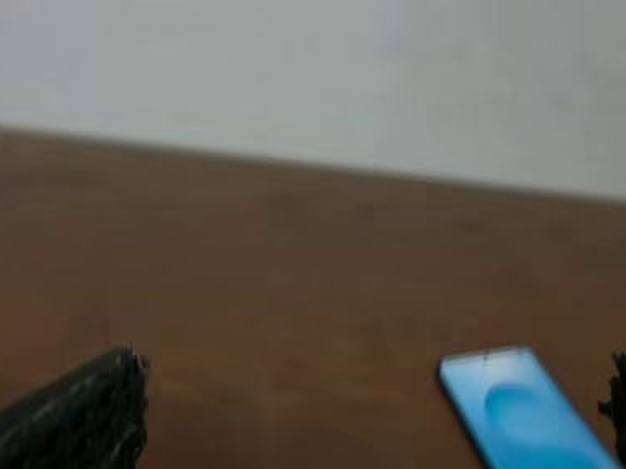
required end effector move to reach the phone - right 9.4cm / down 19.5cm / forward 13.9cm
